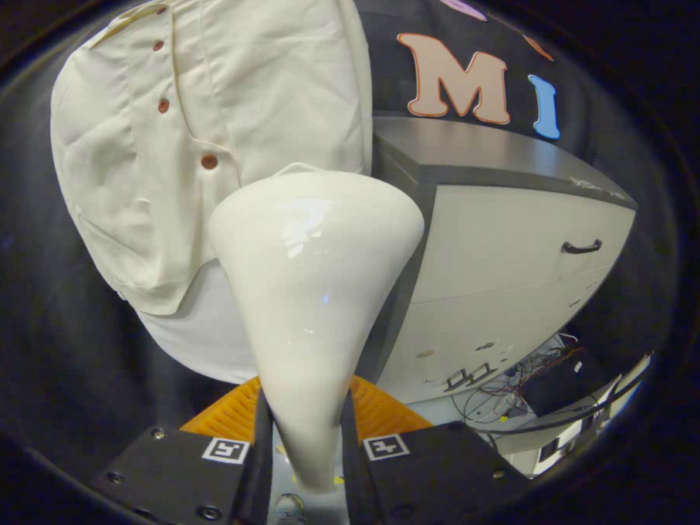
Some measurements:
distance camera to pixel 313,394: 9.4 centimetres.
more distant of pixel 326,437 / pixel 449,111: Pixel 449,111.
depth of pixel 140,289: 22.3 centimetres.
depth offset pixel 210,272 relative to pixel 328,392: 14.2 centimetres.
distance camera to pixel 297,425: 9.1 centimetres.
